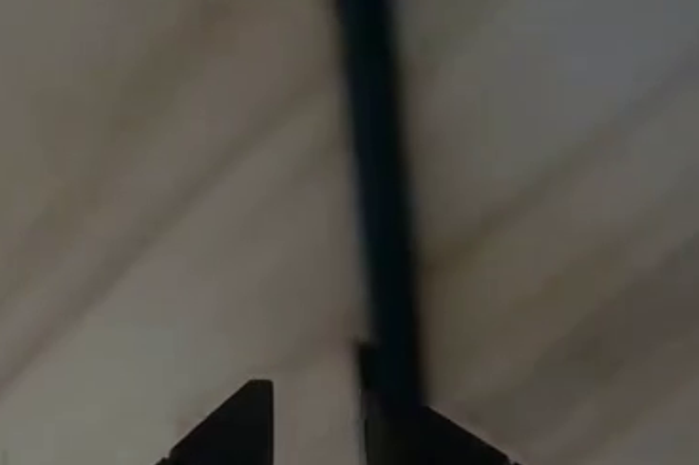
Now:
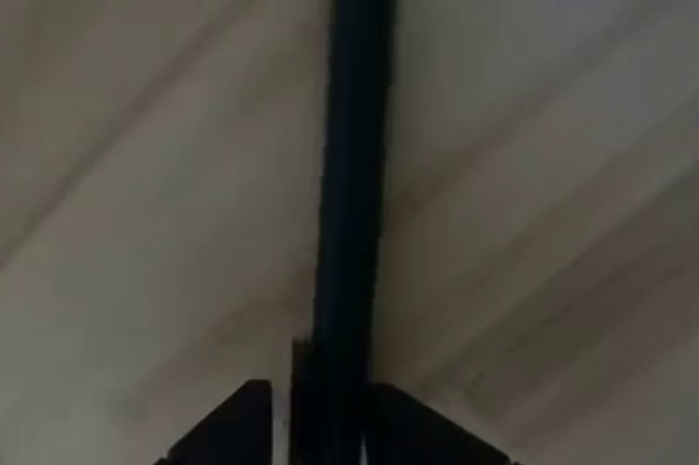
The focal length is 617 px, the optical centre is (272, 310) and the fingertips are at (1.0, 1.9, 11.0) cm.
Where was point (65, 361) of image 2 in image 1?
[147, 382]
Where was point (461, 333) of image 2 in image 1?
[494, 368]
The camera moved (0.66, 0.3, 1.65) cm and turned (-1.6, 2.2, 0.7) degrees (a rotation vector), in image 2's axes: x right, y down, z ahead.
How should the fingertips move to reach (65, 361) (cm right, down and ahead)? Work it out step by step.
In image 1: (147, 382)
Lens distortion: small
Corrected for the turn = (147, 382) rotated by (1.6, -2.2, -0.7) degrees = (123, 367)
Disparity in x = 123 − 65 = 58 px
Pixels from centre = 123 − 272 = -149 px
Depth = (focal length × move right − pixels from centre × move ahead) ÷ disparity = (617 × 0.66 − (-149) × 1.65) ÷ 58 = (407.22 − (-245.85)) ÷ 58 = 653.07 ÷ 58 = 11.3 cm
Right of the camera = (x − centre x) × depth ÷ focal length = (65 − 272) × 11.3 ÷ 617 = -3.8 cm
Down from the camera = (y − centre y) × depth ÷ focal length = (361 − 310) × 11.3 ÷ 617 = 0.9 cm
From the fingertips = (right, down, depth) − fingertips = (-3.8, 0.9, 11.3) − (1.0, 1.9, 11.0) = (-4.8, -1.0, 0.3) cm
Between the fingers? maybe
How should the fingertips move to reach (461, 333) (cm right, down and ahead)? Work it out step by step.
In image 1: (494, 368)
Lens distortion: small, but the point shifts too little to triangulate reliably
Depth ≈ 10.9 cm
Right of the camera = (x − centre x) × depth ÷ focal length = (461 − 272) × 10.9 ÷ 617 = 3.3 cm
Down from the camera = (y − centre y) × depth ÷ focal length = (333 − 310) × 10.9 ÷ 617 = 0.4 cm
From the fingertips = (right, down, depth) − fingertips = (3.3, 0.4, 10.9) − (1.0, 1.9, 11.0) = (2.3, -1.5, -0.1) cm
Between the fingers? maybe
